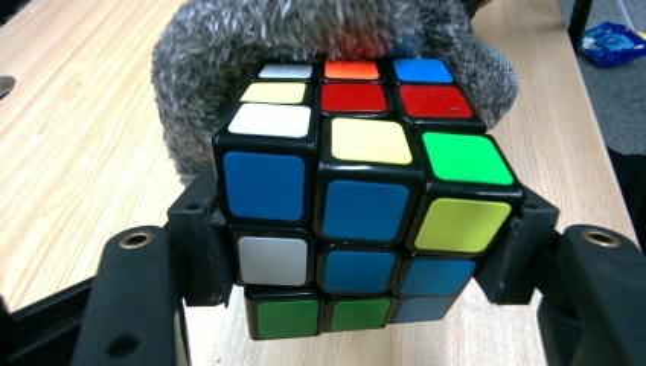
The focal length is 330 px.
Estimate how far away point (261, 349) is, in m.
0.162
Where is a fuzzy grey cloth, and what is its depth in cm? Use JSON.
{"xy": [224, 34], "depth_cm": 9.6}
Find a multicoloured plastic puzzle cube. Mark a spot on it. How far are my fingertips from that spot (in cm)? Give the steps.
Where the fingertips would meet: at (337, 168), depth ≈ 10.8 cm
Multicoloured plastic puzzle cube: at (370, 188), depth ≈ 6.7 cm
Forward = object depth − fingertip depth = 6.7 − 10.8 = -4.1 cm
Right of the fingertips ≈ 0.5 cm
Down from the fingertips ≈ 0.6 cm
Straight-line distance = √(forward² + right² + down²) = √((-4.1)² + 0.5² + 0.6²) = 4.2 cm
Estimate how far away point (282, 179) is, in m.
0.069
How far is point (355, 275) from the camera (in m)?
0.083
